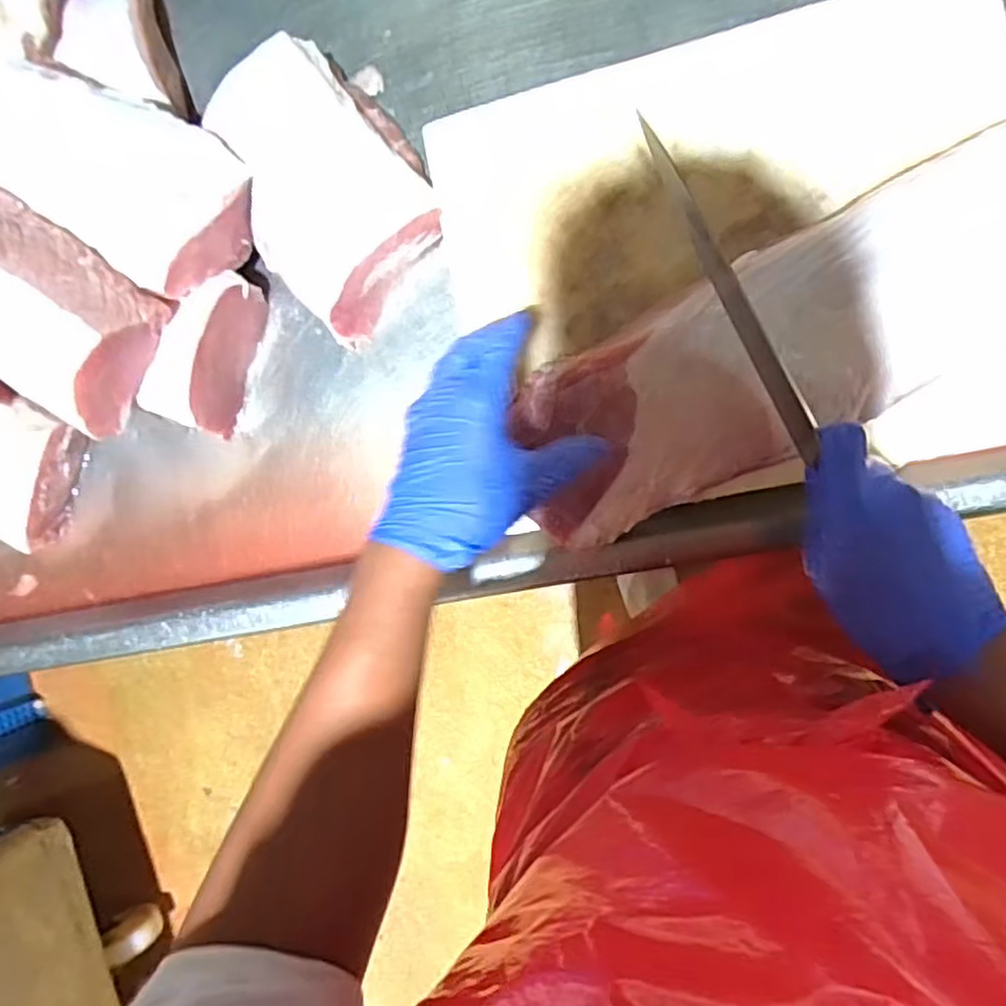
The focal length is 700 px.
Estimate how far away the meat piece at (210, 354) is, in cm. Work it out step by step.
Opposite edges: (237, 273), (180, 425)
True size ≈ 12.4 cm
Size in the image = sqrt((237 - 180)^2 + (425 - 273)^2) = 162 px
Depth = focal length * true size / size in the image = 700 * 12.4 / 162 = 53.6 cm
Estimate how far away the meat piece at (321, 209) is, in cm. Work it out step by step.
Opposite edges: (221, 81), (408, 273)
True size ≈ 19.7 cm
Size in the image = sqrt((408 - 221)^2 + (273 - 81)^2) = 268 px
Depth = focal length * true size / size in the image = 700 * 19.7 / 268 = 51.5 cm
